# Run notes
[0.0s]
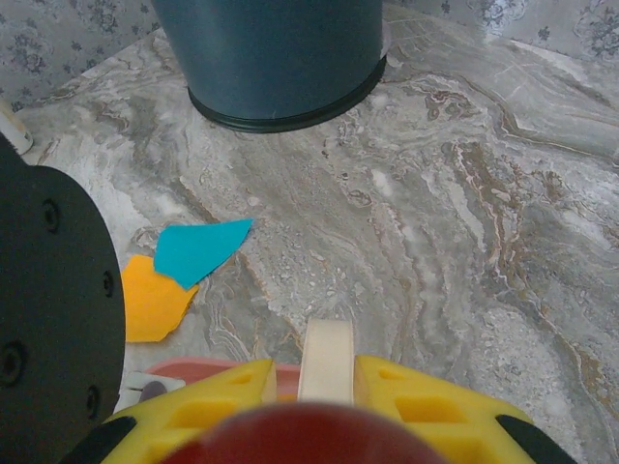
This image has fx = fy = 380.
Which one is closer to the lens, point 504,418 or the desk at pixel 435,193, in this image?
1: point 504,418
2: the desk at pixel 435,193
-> 1: point 504,418
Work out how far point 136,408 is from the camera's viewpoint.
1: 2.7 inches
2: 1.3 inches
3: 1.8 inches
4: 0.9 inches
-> 1: 2.7 inches
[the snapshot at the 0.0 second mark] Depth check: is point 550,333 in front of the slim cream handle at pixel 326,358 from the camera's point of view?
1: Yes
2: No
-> 2: No
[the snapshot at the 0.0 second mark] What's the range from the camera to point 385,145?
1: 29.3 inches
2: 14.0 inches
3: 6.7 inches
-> 2: 14.0 inches
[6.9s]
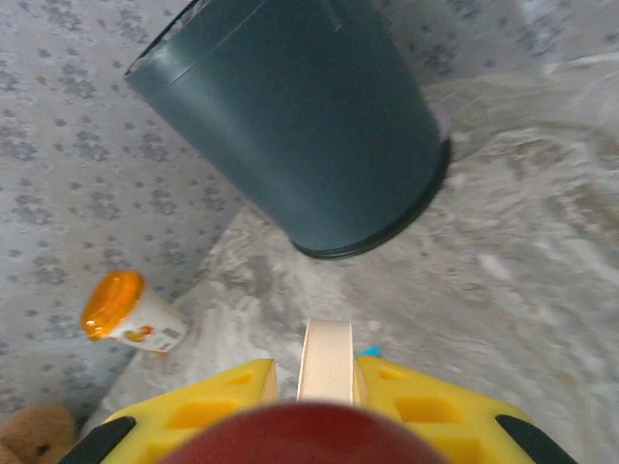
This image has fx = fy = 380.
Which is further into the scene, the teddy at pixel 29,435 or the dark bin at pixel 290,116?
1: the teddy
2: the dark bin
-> 1: the teddy
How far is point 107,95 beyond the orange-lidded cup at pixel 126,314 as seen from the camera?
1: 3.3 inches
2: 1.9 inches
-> 1: 3.3 inches
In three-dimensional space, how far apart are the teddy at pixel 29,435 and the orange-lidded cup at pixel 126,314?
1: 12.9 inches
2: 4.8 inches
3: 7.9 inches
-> 3: 7.9 inches
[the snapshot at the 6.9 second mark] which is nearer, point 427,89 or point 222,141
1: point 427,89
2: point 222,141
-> 2: point 222,141
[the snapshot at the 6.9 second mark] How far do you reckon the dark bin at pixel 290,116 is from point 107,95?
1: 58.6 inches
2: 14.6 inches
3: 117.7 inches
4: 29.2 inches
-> 2: 14.6 inches
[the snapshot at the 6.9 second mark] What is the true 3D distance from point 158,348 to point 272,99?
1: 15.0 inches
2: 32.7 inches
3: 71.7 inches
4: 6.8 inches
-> 1: 15.0 inches
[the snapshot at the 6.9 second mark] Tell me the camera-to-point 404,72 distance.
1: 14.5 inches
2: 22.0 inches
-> 1: 14.5 inches
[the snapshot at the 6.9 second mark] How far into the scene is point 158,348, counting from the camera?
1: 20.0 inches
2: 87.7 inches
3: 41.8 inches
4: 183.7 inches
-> 1: 20.0 inches
